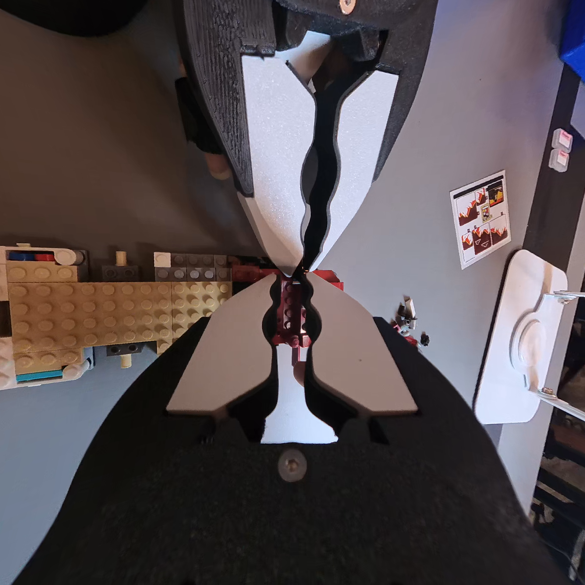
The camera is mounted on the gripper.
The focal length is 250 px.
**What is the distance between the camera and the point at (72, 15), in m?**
0.116 m

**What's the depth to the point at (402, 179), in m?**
0.221 m

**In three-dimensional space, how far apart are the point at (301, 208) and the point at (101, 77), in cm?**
13.0 cm

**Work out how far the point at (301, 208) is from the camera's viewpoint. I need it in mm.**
109 mm

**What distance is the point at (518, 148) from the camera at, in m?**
0.287 m

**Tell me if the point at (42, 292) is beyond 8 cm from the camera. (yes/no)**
yes

